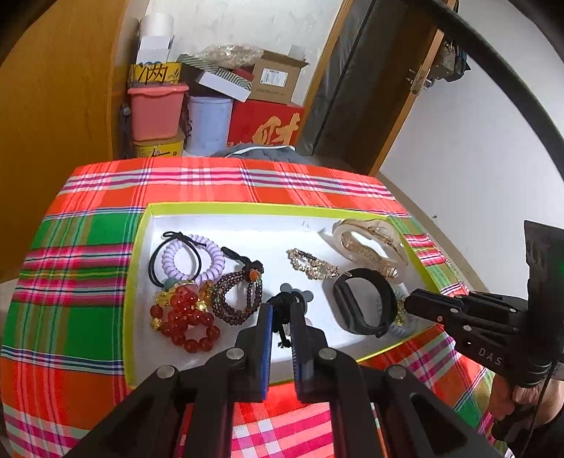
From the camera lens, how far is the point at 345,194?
361 mm

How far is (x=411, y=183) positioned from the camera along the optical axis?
5.525 ft

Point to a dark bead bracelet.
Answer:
(237, 299)

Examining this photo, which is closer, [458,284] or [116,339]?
[116,339]

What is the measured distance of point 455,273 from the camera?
29.6 cm

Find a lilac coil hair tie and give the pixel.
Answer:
(193, 258)

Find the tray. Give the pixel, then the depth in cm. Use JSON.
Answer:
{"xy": [248, 209], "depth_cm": 21.3}

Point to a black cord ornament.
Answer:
[283,302]

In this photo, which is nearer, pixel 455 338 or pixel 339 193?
pixel 455 338

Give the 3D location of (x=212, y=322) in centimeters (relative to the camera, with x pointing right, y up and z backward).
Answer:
(-4.8, -6.3, -14.2)

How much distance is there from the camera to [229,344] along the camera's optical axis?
0.137 meters

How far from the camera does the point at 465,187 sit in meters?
1.262

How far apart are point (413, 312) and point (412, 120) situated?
1.977m

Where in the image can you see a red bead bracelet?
(186,321)

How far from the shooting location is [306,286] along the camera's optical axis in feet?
0.642

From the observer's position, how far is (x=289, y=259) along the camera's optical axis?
0.701ft

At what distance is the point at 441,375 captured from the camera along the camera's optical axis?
0.151 m

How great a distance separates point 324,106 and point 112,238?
1791mm

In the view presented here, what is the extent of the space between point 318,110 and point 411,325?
5.740 ft

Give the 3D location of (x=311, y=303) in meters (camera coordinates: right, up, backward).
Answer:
(0.025, -0.063, -0.183)

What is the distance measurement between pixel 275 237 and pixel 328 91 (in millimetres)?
1700

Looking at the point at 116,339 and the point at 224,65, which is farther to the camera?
the point at 224,65
